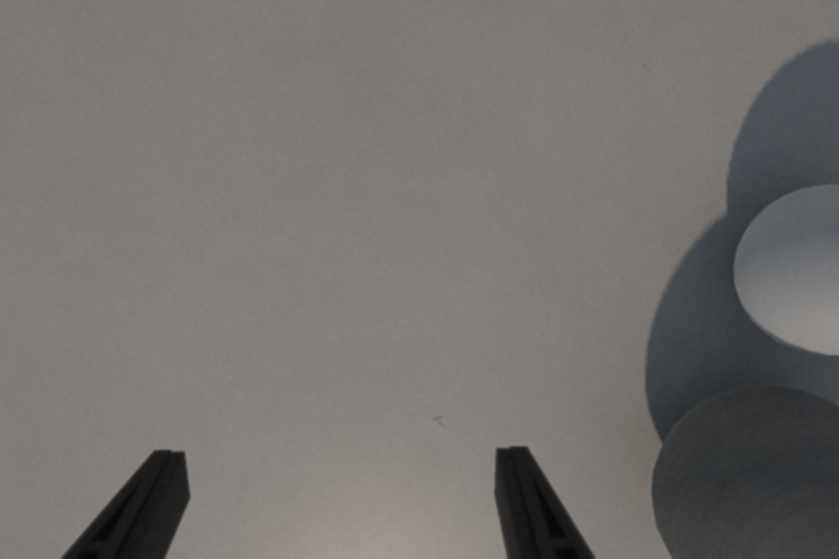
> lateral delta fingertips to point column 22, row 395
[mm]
96 mm left
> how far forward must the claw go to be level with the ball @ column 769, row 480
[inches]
1.3 in
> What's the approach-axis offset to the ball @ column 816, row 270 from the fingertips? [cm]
4.5 cm
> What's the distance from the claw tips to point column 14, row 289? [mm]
126 mm
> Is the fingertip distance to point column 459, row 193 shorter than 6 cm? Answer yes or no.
no
